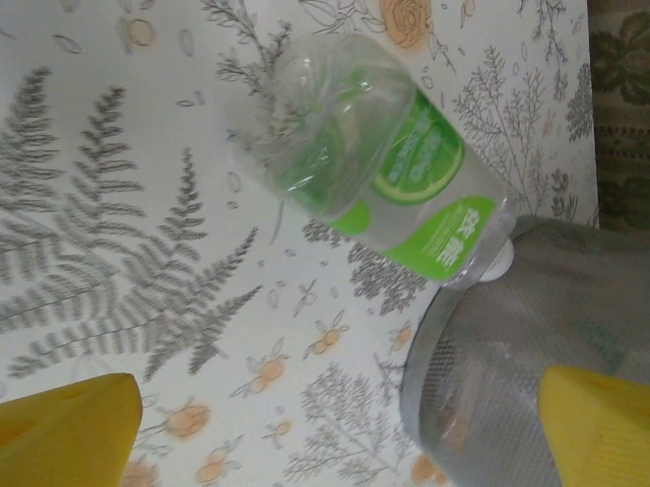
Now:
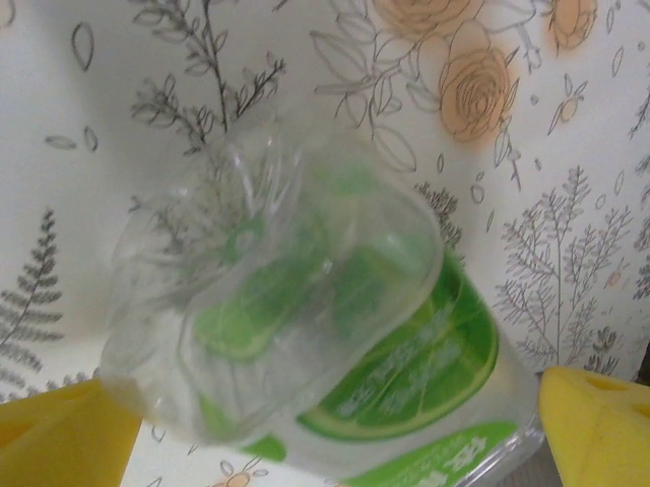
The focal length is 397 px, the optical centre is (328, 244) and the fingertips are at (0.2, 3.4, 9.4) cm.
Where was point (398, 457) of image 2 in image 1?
[428, 219]
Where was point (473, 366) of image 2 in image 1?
[451, 151]
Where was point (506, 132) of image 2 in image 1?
[433, 33]
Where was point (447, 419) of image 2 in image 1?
[448, 189]
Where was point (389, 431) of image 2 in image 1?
[418, 196]
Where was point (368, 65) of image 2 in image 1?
[336, 12]
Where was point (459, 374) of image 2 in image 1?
[445, 155]
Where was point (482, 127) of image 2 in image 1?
[416, 34]
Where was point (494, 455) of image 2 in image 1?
[488, 227]
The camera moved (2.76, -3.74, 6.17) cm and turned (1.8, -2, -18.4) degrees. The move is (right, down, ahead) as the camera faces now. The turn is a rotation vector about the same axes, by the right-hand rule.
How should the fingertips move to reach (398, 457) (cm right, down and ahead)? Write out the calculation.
Match in image 1: (428, 219)
Lens distortion: small
With the camera's turn undone = (428, 219) rotated by (-1.8, 2, 18.4) degrees = (443, 266)
Parallax in y = 266 - 457 = -191 px
Pixels from centre = 266 - 244 = 22 px
Depth = (focal length · move down - pixels from centre · move ahead) / parallax = (397 · (-3.74) - 22 · 6.17) / (-191) = (-1484.78 - 135.74) / (-191) = -1620.52 / (-191) = 8.5 cm
Right of the camera = (x - centre x) · depth / focal length = (398 - 328) · 8.5 / 397 = 1.5 cm
Down from the camera = (y - centre y) · depth / focal length = (457 - 244) · 8.5 / 397 = 4.6 cm
Offset = (right, down, depth) - fingertips = (1.5, 4.6, 8.5) - (0.2, 3.4, 9.4) = (1.3, 1.2, -0.9) cm
If I closed now, would that point be between the fingertips? yes
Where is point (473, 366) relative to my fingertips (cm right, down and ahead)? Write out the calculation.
Match in image 1: (451, 151)
Lens distortion: small
With the camera's turn undone = (451, 151) rotated by (-1.8, 2, 18.4) degrees = (487, 209)
Parallax in y = 209 - 366 = -157 px
Pixels from centre = 209 - 244 = -35 px
Depth = (focal length · move down - pixels from centre · move ahead) / parallax = (397 · (-3.74) - (-35) · 6.17) / (-157) = (-1484.78 - (-215.95)) / (-157) = -1268.83 / (-157) = 8.1 cm
Right of the camera = (x - centre x) · depth / focal length = (473 - 328) · 8.1 / 397 = 3.0 cm
Down from the camera = (y - centre y) · depth / focal length = (366 - 244) · 8.1 / 397 = 2.5 cm
Offset = (right, down, depth) - fingertips = (3.0, 2.5, 8.1) - (0.2, 3.4, 9.4) = (2.8, -0.9, -1.3) cm
If I closed now, would that point be between the fingertips? maybe
